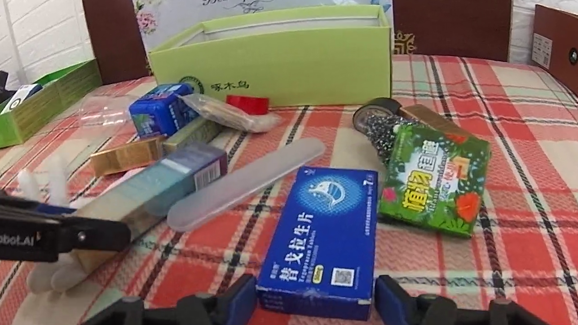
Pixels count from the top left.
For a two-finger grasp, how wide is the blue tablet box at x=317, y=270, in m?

0.051 meters.

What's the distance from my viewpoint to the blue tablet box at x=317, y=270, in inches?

5.9 inches.

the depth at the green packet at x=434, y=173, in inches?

7.5 inches.

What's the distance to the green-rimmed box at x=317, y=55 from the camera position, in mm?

317 millimeters.

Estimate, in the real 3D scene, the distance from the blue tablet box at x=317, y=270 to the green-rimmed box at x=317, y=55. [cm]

24.4 centimeters.

